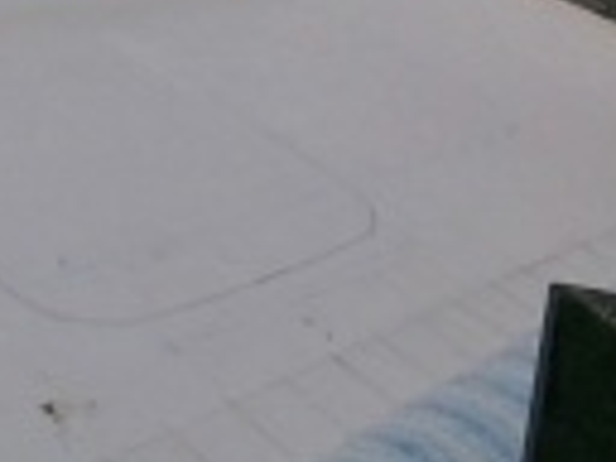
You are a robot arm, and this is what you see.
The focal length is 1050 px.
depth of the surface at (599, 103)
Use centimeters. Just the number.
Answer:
52.4
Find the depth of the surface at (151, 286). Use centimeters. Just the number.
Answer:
27.2
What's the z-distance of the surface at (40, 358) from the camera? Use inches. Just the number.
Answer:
9.1
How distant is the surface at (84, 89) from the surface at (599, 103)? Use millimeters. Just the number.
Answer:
260
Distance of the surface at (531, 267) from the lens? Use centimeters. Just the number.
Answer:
35.3
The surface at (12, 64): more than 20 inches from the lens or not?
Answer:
No
